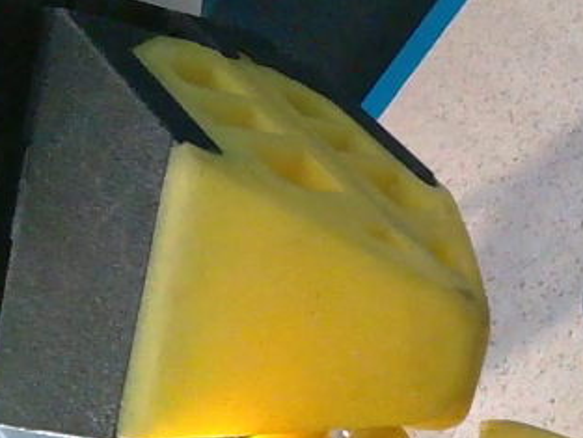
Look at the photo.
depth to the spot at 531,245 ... 41.7 cm
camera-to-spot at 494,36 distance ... 56.7 cm
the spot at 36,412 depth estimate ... 9.8 cm
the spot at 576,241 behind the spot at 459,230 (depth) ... 28.6 cm
